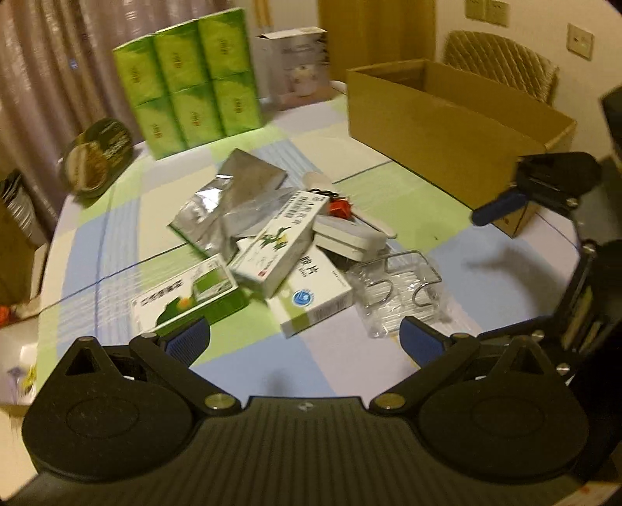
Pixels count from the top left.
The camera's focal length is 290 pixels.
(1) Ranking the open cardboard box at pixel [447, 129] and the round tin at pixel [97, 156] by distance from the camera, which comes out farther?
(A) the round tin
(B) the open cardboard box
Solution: A
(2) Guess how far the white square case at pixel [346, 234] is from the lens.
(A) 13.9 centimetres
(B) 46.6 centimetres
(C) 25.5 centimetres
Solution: C
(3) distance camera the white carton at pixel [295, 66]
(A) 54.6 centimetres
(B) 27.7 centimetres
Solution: A
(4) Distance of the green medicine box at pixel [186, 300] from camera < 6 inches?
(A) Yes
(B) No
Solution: B
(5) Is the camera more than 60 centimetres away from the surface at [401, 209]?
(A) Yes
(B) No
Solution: B
